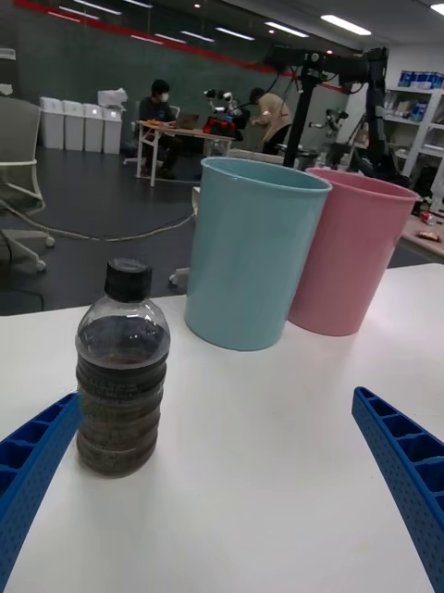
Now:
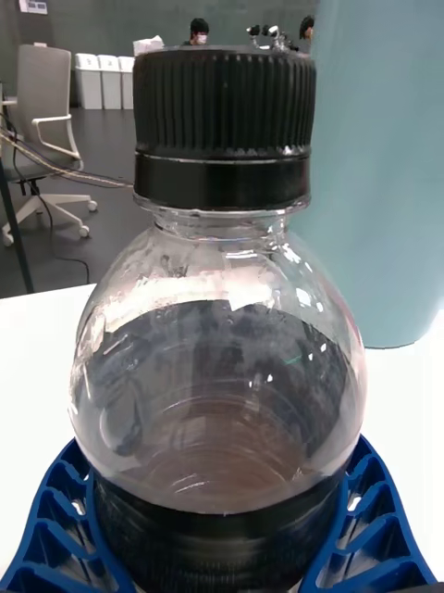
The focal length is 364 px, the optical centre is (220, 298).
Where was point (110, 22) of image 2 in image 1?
[77, 73]
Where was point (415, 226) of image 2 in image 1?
[250, 281]
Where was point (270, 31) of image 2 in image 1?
[224, 95]
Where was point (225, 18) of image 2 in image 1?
[185, 79]
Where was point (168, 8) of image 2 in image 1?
[133, 66]
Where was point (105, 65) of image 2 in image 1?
[70, 110]
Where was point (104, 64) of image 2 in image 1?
[69, 109]
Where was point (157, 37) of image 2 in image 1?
[121, 89]
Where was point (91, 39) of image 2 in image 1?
[57, 85]
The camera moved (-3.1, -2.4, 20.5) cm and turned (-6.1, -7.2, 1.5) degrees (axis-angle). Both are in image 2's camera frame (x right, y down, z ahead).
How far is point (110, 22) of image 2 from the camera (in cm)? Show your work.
In image 1: (77, 73)
Lens distortion: small
With the camera's turn undone = (77, 73) rotated by (6.1, 7.2, -1.5) degrees = (113, 30)
Disparity in y = 30 - 22 = 8 px, too small to triangulate
Depth by eye: about 534.1 cm
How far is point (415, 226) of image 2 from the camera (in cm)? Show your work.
In image 1: (250, 281)
Lens distortion: small
With the camera's turn undone = (250, 281) rotated by (6.1, 7.2, -1.5) degrees = (296, 240)
Disparity in x = 296 - 415 = -119 px
Pixels from centre = 296 - 220 = 76 px
Depth = (focal length * move right - pixels from centre * move ahead) / disparity = (364 * (-3.1) - 76 * 20.5) / (-119) = (-1128.4 - 1558) / (-119) = -2686.4 / (-119) = 22.6 cm
